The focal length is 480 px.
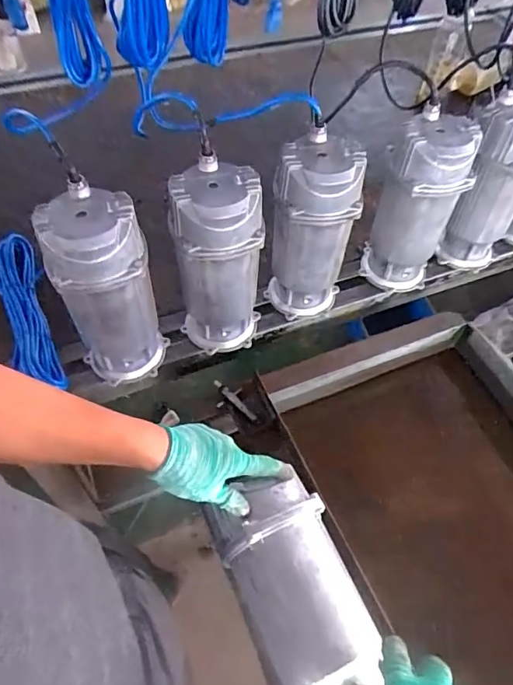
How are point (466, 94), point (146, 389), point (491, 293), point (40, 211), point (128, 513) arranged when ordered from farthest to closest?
point (491, 293) > point (466, 94) > point (128, 513) > point (146, 389) > point (40, 211)

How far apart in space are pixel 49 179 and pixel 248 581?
1.256 meters

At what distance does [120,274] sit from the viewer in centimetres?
62.6

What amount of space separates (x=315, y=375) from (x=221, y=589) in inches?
33.28

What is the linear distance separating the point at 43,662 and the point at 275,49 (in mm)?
1741

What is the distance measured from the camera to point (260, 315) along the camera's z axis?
0.896 m

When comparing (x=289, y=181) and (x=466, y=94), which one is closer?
(x=289, y=181)

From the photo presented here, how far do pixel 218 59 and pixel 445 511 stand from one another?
904 mm

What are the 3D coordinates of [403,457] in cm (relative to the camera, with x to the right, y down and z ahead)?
(27.8, 21.8, 91.2)

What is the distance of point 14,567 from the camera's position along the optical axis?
0.302m

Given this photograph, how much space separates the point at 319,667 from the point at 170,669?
0.521 ft

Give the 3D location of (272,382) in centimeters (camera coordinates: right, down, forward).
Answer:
(2.7, 6.9, 82.6)

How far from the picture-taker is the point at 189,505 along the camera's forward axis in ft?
4.889

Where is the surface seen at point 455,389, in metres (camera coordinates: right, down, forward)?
(0.384, 0.091, 0.933)

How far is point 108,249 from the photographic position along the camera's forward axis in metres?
0.598

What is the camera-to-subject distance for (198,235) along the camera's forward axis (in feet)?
2.102

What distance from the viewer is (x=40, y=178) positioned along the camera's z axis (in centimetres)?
139.2

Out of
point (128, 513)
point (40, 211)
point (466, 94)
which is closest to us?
point (40, 211)

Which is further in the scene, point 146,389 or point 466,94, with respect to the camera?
point 466,94

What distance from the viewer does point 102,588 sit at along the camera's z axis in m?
0.385

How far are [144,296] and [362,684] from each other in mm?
537

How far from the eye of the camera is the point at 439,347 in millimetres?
952
